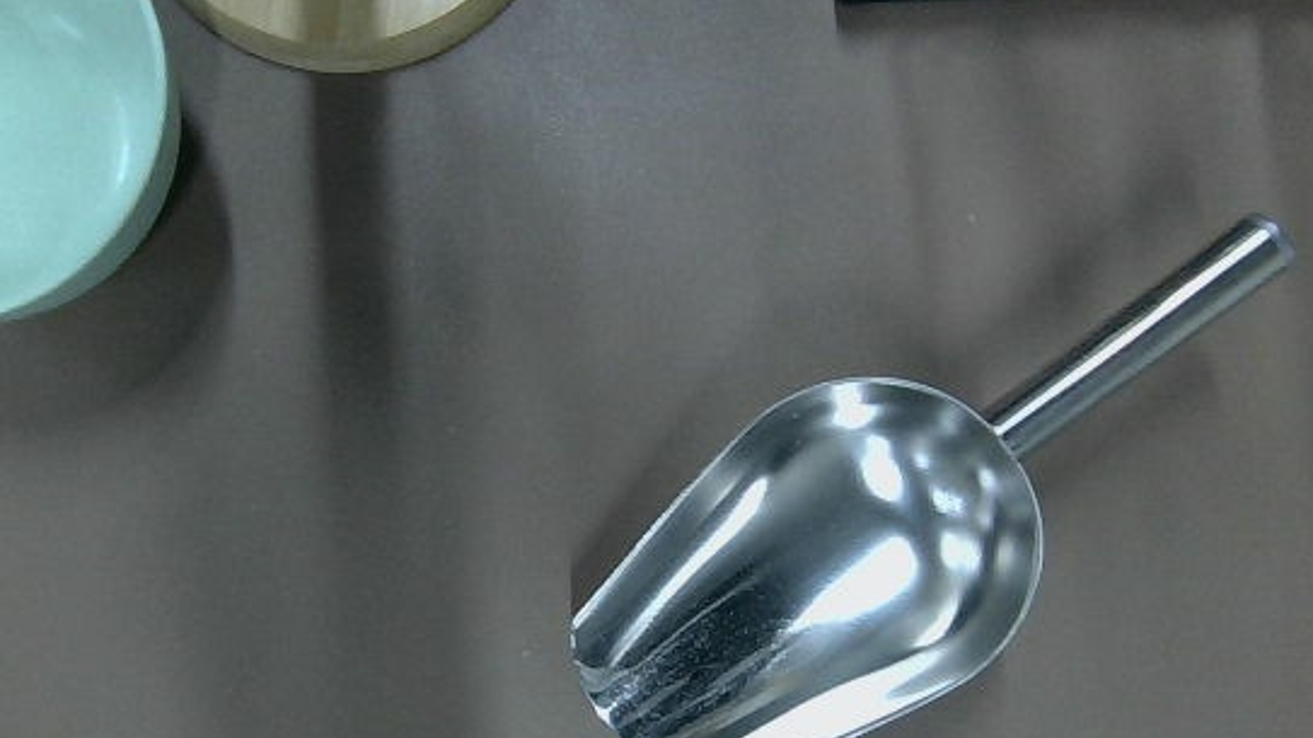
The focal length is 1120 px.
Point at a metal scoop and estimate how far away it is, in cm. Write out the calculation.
Pixel: (847, 567)
Edge pixels: (895, 381), (1014, 627)
Span in pixels = sqrt((1014 - 895)**2 + (627 - 381)**2) = 273 px
Actual span ~ 7.8 cm
Distance = focal length * actual span / span in pixels = 1120 * 7.8 / 273 = 32.0 cm
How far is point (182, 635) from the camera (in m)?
0.369
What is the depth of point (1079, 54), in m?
0.365
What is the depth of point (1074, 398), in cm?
31.8
